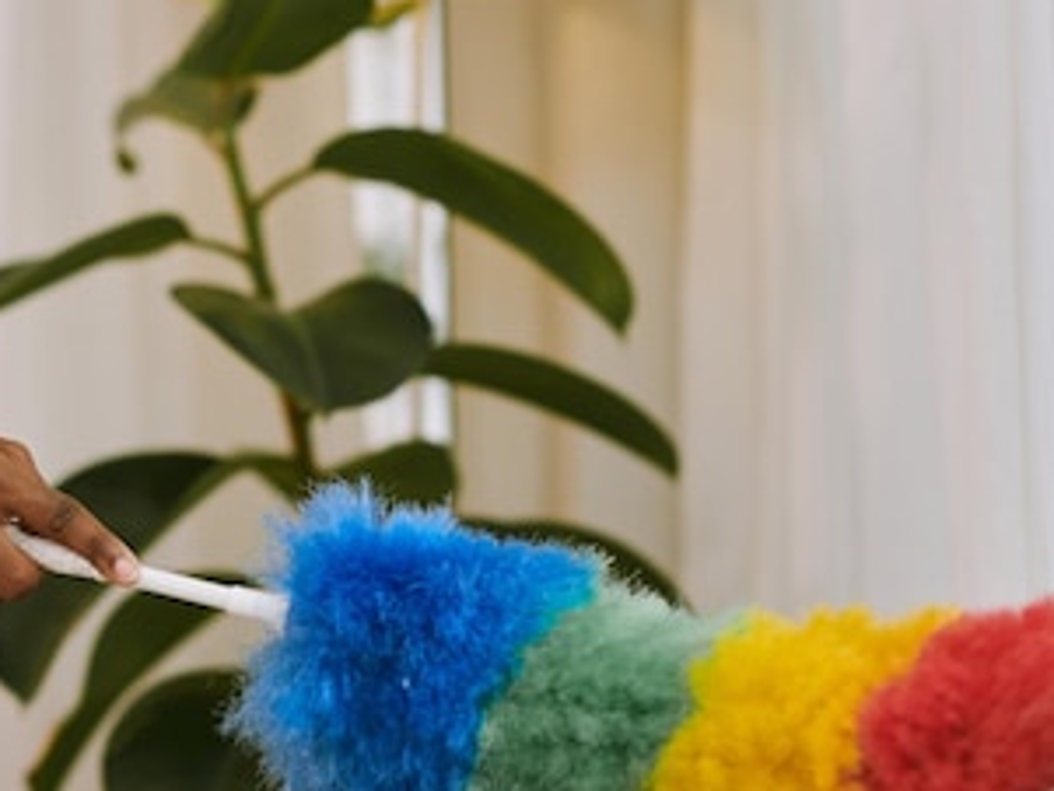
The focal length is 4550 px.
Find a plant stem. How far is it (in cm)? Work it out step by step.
Location: (264, 288)
Opposite edges: (225, 127), (309, 481)
Apparent size = sqrt((309 - 225)**2 + (481 - 127)**2) = 364 px
Real size ~ 25.6 cm
Distance from the camera = focal length * real size / apparent size = 4550 * 25.6 / 364 = 320.0 cm
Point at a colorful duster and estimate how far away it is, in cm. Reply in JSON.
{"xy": [702, 719], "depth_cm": 201.2}
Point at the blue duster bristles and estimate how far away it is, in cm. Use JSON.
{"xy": [397, 656], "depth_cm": 203.7}
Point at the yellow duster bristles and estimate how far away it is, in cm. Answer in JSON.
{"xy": [765, 764], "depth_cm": 200.1}
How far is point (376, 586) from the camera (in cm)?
203.3
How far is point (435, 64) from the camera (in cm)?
362.9
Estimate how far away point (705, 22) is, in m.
3.234
